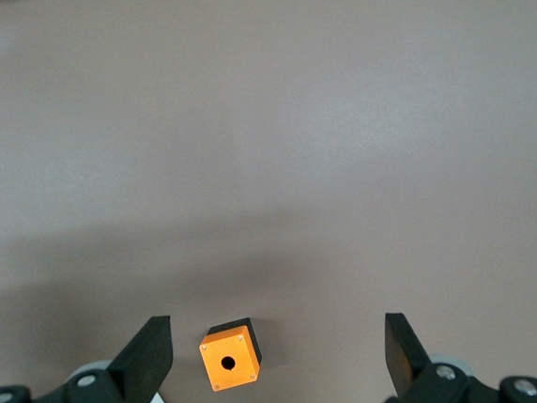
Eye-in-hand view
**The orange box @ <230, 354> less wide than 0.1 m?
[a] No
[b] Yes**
b

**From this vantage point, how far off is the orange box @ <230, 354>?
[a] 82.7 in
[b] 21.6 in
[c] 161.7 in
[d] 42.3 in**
b

